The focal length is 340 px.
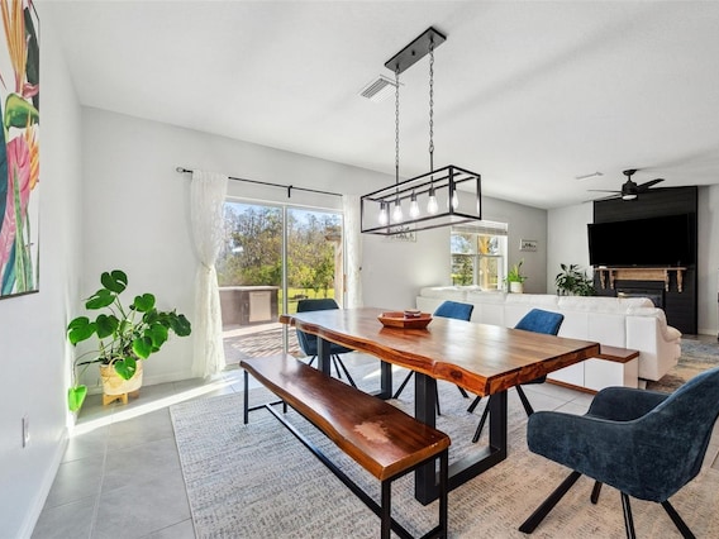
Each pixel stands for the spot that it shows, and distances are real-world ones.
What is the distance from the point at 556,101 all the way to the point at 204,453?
153 inches

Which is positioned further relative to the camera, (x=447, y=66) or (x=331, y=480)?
(x=447, y=66)

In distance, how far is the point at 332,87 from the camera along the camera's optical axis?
283 centimetres

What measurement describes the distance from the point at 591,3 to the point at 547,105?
122 cm

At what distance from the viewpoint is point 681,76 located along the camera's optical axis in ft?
8.28

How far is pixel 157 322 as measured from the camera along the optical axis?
304cm

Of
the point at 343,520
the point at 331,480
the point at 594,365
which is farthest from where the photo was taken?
the point at 594,365

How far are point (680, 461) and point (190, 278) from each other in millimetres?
3987

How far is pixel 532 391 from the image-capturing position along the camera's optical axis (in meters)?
3.19

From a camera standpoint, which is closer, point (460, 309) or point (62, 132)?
point (62, 132)

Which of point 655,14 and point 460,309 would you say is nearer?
point 655,14

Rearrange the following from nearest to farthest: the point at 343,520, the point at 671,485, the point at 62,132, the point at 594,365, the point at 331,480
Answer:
the point at 671,485, the point at 343,520, the point at 331,480, the point at 62,132, the point at 594,365

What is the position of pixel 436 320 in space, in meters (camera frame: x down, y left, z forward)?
(0.42, -0.63, 2.79)

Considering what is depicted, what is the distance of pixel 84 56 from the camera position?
2539mm

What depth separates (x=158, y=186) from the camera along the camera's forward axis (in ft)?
11.9

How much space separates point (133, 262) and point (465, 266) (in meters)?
5.27

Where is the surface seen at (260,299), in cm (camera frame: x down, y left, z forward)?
(37, 122, 427)

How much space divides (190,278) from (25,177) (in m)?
2.29

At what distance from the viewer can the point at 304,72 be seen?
8.63 ft

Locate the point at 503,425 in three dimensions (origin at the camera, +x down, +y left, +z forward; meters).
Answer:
(0.95, -0.88, 2.04)

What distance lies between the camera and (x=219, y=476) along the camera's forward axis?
6.55ft

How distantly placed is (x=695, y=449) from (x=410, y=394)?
85.3 inches

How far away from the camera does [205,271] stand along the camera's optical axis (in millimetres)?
3755
